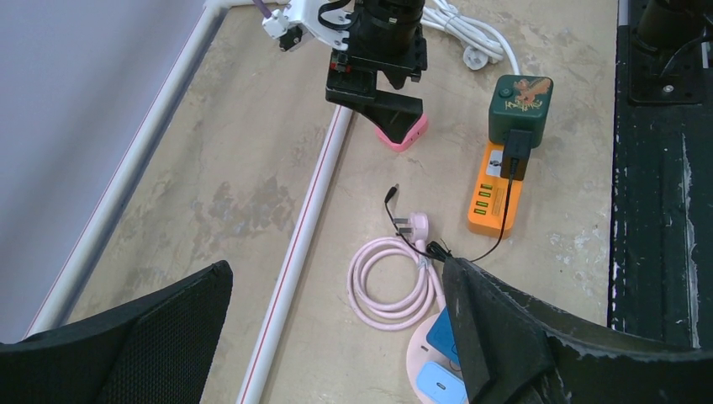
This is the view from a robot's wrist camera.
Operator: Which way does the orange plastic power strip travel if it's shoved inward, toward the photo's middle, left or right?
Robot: left
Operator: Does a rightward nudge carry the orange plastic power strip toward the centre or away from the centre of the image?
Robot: away from the centre
